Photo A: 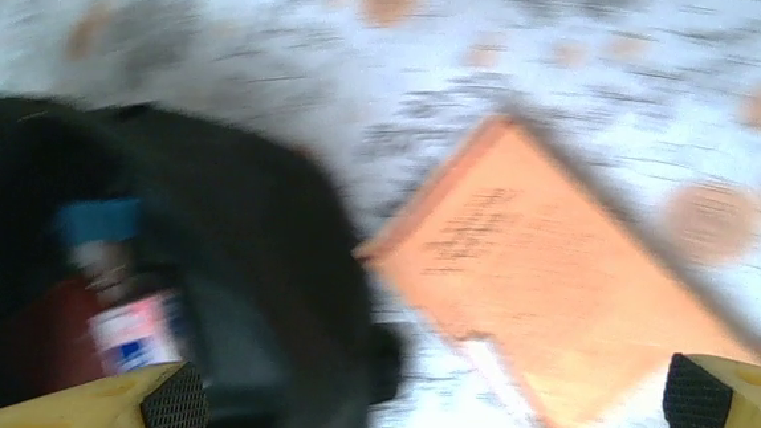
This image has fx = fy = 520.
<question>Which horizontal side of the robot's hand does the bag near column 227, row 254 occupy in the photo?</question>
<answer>left</answer>
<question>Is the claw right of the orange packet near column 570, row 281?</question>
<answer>no</answer>
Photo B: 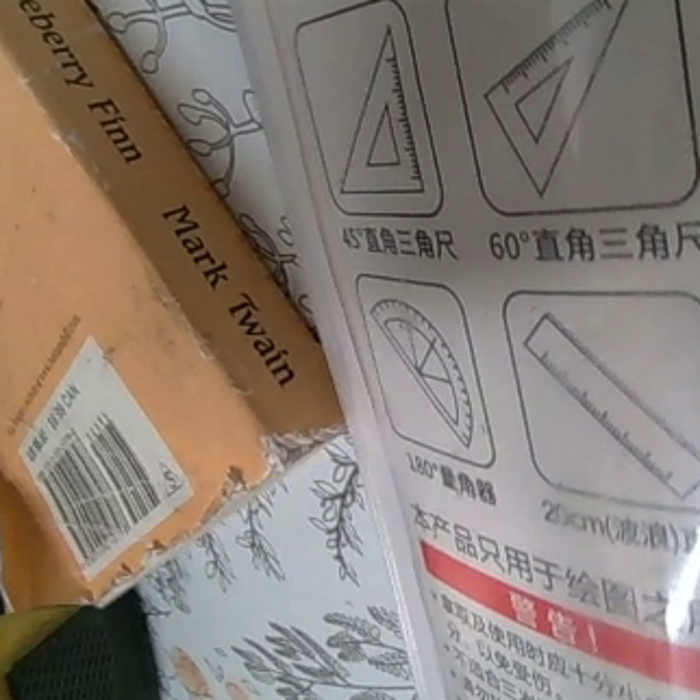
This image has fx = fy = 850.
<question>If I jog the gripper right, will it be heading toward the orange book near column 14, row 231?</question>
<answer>no</answer>
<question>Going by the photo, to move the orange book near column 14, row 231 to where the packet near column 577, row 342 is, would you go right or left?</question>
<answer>right</answer>
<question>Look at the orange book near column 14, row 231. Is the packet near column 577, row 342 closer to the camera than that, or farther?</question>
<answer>closer</answer>
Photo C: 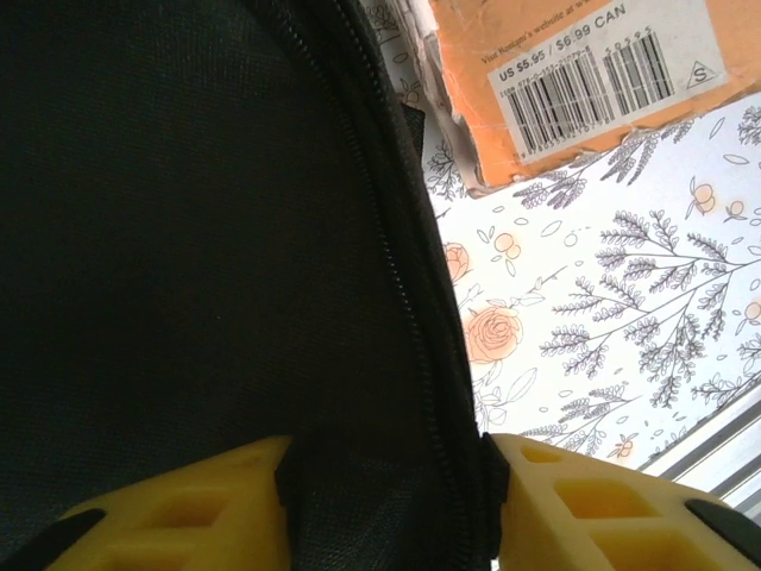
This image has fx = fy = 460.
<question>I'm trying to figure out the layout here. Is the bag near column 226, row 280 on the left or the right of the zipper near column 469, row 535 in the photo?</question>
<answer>left</answer>
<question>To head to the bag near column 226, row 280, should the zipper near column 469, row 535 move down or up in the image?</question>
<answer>up</answer>
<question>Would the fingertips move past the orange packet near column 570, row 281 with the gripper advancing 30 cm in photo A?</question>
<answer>yes</answer>
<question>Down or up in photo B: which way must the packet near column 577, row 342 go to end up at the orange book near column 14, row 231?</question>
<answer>up</answer>
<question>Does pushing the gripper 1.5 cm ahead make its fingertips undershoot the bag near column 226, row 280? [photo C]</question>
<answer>yes</answer>
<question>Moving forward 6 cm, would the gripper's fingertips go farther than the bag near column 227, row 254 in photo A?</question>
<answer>no</answer>
